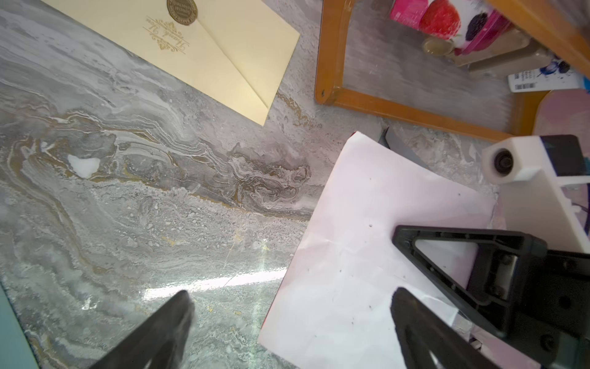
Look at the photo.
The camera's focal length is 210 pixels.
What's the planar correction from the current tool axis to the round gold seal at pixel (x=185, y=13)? 9.8 cm left, then 13.1 cm up
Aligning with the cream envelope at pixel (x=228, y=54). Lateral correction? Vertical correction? 6.5 cm left, then 10.1 cm up
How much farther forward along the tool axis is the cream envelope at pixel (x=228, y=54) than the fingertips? About 17.8 cm
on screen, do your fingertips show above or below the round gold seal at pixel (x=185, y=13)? Below
